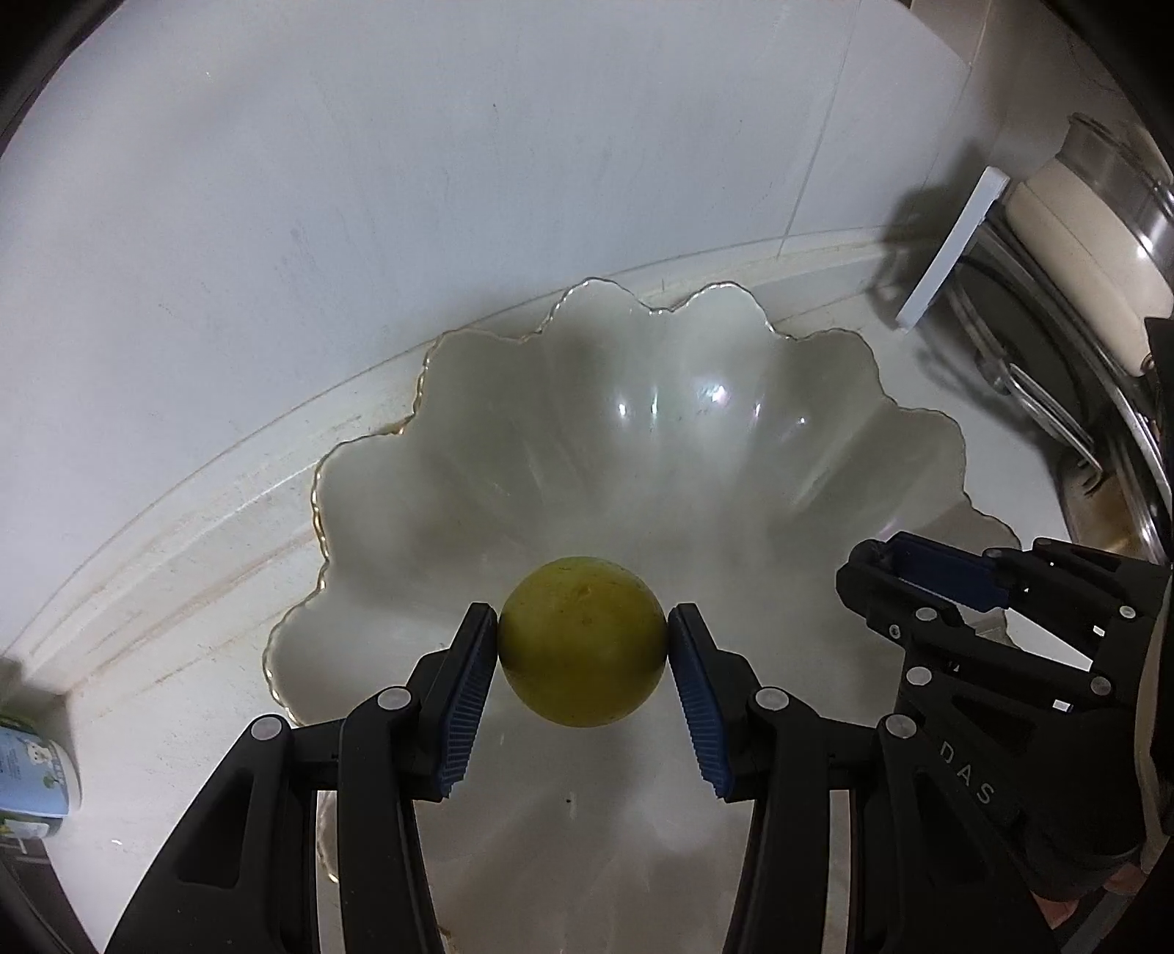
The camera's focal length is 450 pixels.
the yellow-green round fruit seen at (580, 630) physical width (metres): 0.04
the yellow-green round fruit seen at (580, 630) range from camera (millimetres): 97
